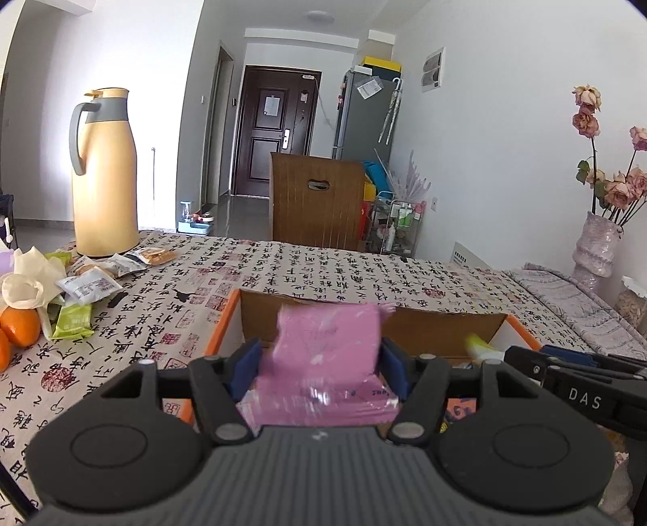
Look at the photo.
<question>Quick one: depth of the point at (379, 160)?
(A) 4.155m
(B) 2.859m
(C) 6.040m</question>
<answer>(B)</answer>
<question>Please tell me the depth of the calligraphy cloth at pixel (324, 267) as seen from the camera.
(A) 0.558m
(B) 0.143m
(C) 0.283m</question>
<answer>(A)</answer>
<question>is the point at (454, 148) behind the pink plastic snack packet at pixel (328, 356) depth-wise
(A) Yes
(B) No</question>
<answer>(A)</answer>
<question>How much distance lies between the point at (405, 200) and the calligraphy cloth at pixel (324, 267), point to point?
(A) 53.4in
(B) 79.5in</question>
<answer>(B)</answer>
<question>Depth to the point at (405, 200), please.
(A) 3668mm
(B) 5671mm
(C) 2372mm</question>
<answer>(C)</answer>
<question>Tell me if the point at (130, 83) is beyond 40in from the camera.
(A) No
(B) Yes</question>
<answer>(B)</answer>
